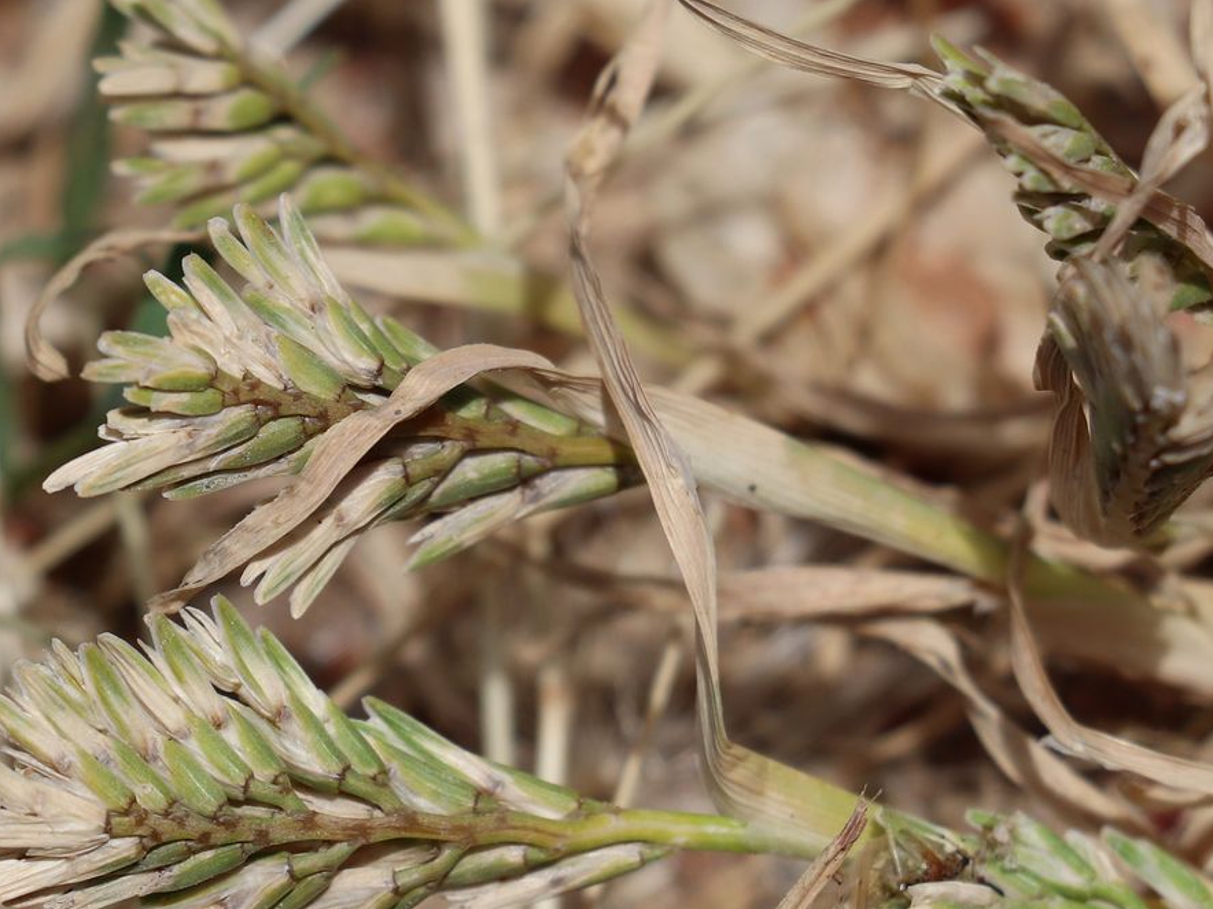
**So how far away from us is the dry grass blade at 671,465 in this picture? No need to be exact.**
6 centimetres

